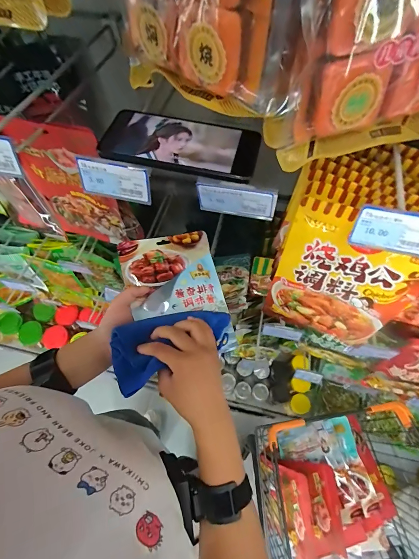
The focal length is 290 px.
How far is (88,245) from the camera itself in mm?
815

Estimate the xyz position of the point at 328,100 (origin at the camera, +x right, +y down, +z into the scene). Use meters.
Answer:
(0.098, -0.146, 0.238)

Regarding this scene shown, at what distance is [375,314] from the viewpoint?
0.417 metres

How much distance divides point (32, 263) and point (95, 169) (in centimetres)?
68.0

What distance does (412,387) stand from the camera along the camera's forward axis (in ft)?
2.439

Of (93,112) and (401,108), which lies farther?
(93,112)

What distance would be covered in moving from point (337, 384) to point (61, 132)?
1200 millimetres

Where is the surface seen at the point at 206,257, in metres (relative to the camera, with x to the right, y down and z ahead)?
(-0.005, -0.037, 0.489)

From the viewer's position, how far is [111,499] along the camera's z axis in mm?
216

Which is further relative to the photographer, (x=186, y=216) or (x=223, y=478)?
(x=186, y=216)

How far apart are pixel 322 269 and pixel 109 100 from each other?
0.518m

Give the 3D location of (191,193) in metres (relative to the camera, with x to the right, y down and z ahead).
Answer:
(-0.051, -0.249, 0.844)

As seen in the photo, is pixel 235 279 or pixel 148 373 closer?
pixel 148 373

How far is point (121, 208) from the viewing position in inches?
20.20

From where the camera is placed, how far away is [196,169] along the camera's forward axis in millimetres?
299

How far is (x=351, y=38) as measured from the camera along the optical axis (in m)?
0.206

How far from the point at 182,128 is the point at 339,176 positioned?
198mm

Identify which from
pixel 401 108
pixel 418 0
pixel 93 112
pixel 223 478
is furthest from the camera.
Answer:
pixel 93 112

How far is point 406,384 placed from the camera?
740 millimetres

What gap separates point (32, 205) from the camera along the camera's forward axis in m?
0.566

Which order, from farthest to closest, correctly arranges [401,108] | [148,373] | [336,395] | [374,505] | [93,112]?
[336,395] → [374,505] → [93,112] → [148,373] → [401,108]

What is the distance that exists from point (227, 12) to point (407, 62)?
0.145 meters

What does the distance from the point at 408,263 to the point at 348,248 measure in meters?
0.067
